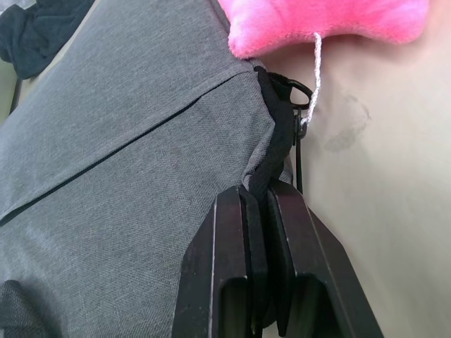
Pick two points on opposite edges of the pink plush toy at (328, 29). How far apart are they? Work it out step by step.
Real size: about 8.0 cm
Endpoints: (230, 29), (422, 29)
Size in pixels = 422 - 230 = 192 px
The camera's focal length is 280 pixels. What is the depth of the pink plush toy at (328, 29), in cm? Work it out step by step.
Depth = focal length * real size / size in pixels = 280 * 8.0 / 192 = 11.7 cm
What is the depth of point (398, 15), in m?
0.109
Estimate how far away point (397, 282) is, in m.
0.096
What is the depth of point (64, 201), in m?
0.141
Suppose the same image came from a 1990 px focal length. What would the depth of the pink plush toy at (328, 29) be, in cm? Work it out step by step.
Depth = focal length * real size / size in pixels = 1990 * 8.0 / 192 = 82.9 cm
